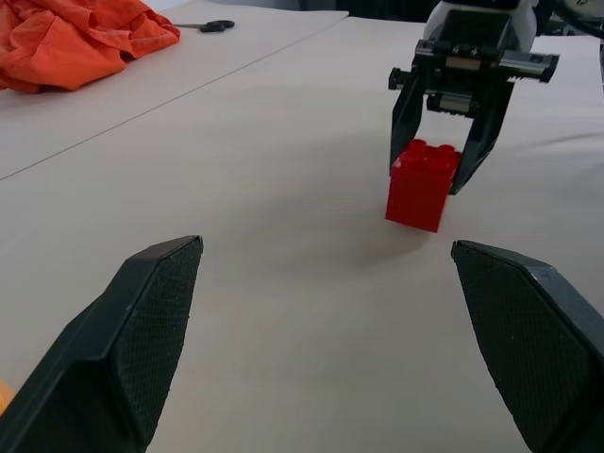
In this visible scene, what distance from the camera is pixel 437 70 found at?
8.69 inches

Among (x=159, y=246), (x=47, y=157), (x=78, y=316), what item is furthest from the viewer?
(x=47, y=157)

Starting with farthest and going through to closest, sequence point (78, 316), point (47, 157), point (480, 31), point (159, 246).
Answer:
point (47, 157) > point (480, 31) > point (159, 246) > point (78, 316)

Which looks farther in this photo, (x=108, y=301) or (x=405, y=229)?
(x=405, y=229)

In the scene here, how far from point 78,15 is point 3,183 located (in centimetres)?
25.7

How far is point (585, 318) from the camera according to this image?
6.2cm

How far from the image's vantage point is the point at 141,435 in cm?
6.5

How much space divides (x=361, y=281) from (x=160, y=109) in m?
0.336

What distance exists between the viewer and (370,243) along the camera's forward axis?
222mm

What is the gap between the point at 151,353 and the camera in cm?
6.8

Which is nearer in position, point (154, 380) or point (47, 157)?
point (154, 380)

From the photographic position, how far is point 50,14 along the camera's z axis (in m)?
0.442

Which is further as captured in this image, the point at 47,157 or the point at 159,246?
the point at 47,157

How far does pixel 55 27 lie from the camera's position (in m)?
0.440

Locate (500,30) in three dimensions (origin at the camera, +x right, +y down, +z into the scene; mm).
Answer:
(107, -107, 198)

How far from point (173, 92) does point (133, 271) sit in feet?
1.458

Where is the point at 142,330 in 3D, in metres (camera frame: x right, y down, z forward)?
(-0.028, 0.018, 0.064)

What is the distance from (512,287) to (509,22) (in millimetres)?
187

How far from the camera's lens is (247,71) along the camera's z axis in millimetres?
509

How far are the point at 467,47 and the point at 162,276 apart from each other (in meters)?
0.209

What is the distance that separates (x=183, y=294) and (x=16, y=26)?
56.5 centimetres

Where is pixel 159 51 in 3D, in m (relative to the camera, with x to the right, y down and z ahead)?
(-0.231, -0.288, 0.600)

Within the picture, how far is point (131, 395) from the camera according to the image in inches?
2.41
